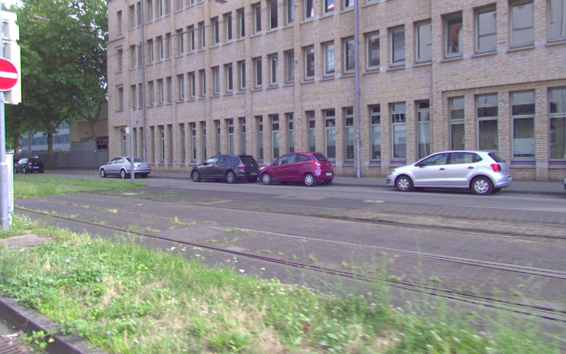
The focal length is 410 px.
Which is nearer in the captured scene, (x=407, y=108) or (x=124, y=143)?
(x=407, y=108)

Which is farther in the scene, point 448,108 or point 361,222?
point 448,108

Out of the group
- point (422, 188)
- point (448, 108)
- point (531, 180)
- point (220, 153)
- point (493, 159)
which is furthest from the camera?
point (220, 153)

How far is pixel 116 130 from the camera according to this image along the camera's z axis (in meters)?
34.8

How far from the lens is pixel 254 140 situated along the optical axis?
82.1 ft

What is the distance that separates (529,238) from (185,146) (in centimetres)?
2489

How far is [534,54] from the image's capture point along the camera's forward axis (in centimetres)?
1601

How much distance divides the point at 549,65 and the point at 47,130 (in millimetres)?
40366

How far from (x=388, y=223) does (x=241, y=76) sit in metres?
19.5

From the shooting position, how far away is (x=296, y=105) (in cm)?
2278

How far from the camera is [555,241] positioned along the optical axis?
666 centimetres

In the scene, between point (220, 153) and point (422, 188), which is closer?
point (422, 188)

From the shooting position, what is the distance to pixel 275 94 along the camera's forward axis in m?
23.8

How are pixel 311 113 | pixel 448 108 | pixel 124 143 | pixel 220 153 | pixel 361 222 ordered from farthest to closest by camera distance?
pixel 124 143 > pixel 220 153 > pixel 311 113 > pixel 448 108 > pixel 361 222

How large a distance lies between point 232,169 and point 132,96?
59.6 ft

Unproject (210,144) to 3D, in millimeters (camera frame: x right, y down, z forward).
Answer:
(-4930, -2150, 27282)

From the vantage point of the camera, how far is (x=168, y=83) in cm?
3022

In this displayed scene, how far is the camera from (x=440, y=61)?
1798 cm

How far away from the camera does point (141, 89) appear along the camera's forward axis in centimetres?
3259

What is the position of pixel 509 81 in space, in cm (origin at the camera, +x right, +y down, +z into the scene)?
(891, -368, 1658)

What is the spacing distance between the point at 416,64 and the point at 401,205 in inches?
414

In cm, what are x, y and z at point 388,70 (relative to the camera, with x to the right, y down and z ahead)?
(498, -492, 1947)

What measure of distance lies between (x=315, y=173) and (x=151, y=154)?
1900 cm
